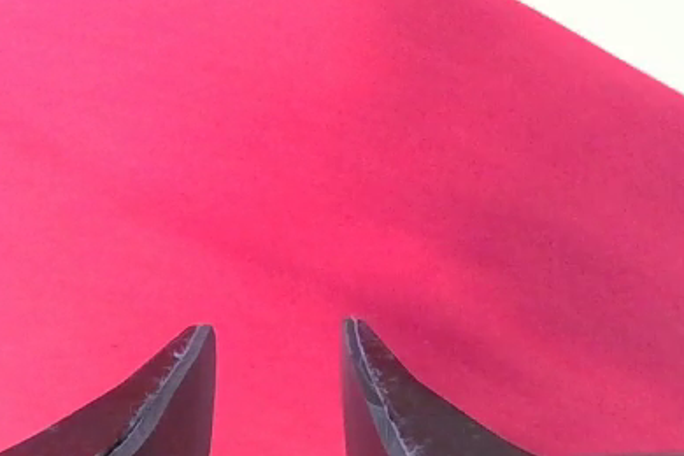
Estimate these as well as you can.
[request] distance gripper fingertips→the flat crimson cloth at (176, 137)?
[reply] 97 millimetres
